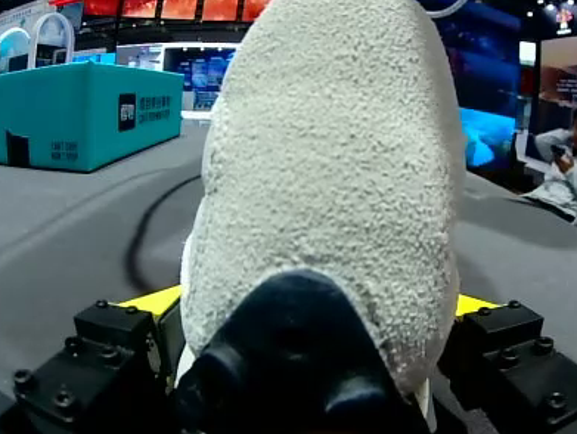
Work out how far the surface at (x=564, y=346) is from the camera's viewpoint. Roughly 10.4 centimetres.
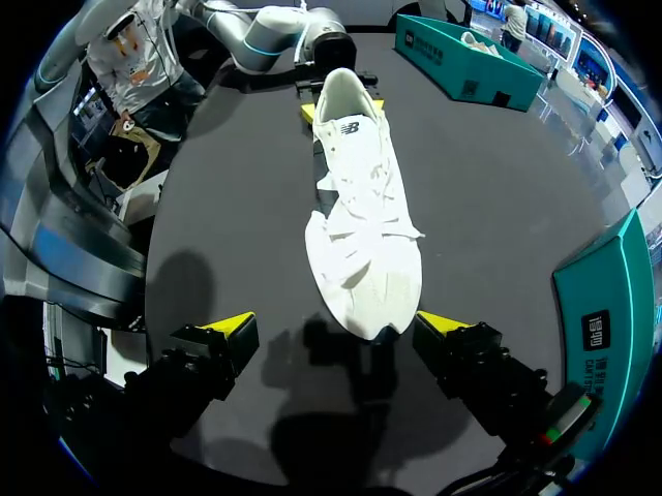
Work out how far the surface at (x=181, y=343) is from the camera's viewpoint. Roughly 6.3 centimetres.
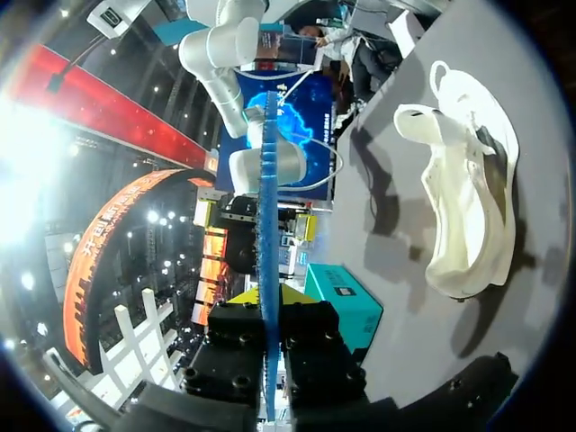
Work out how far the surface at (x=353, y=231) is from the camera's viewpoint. Roughly 65.9 centimetres.
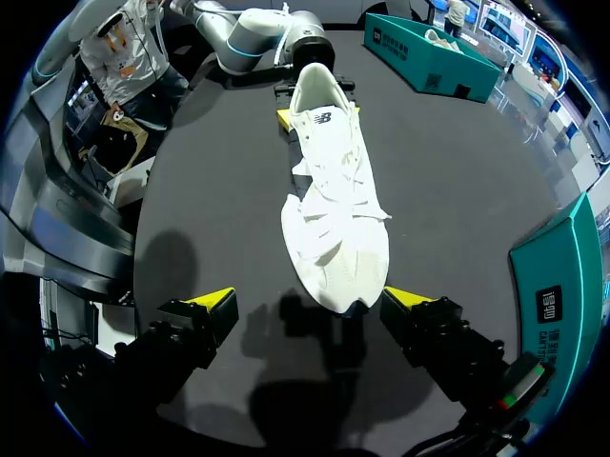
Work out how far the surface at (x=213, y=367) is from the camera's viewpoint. Roughly 18.1 centimetres.
